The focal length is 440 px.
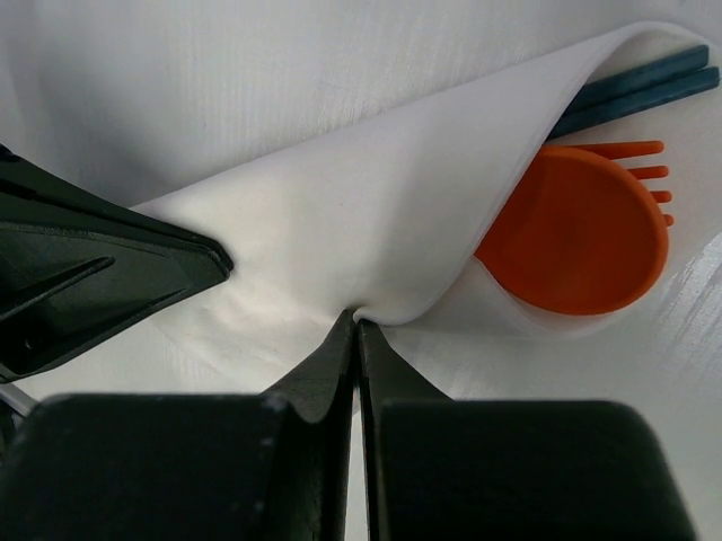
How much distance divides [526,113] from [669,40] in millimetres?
31

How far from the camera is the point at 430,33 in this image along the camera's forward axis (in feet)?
0.360

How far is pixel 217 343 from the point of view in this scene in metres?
0.180

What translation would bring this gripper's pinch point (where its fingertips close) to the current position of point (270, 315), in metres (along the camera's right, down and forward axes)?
(-0.030, -0.002, 0.008)

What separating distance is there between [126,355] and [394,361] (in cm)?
19.0

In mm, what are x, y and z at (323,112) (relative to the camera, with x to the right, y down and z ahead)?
(-12, -47, 131)

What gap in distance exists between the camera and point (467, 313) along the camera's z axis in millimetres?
123

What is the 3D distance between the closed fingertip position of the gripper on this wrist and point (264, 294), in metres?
0.033

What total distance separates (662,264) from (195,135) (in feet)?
0.480

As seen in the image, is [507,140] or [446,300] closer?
[507,140]

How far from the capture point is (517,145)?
0.313 feet

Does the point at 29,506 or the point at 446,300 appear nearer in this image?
the point at 29,506

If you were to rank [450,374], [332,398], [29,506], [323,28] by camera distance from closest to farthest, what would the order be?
1. [29,506]
2. [332,398]
3. [323,28]
4. [450,374]

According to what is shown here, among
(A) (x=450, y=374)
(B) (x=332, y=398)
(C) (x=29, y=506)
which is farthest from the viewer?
(A) (x=450, y=374)

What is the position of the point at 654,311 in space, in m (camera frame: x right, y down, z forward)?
(0.073, 0.010, 0.110)

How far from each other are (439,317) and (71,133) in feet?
0.569

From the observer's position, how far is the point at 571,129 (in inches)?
3.87

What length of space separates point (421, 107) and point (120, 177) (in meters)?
0.139

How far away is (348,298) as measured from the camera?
0.448 ft

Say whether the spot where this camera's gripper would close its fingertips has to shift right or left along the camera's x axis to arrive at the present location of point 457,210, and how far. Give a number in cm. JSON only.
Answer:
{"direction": "right", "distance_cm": 2.6}

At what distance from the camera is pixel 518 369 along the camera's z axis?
0.435 ft

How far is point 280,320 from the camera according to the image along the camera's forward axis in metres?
0.157

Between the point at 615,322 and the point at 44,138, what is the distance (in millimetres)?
236

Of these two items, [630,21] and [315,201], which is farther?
[315,201]

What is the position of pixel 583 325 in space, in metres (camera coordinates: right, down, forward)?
(0.059, 0.015, 0.116)

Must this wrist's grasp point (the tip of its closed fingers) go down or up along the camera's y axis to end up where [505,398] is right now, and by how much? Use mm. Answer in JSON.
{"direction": "down", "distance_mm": 23}

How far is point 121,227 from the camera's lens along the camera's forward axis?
0.141 metres
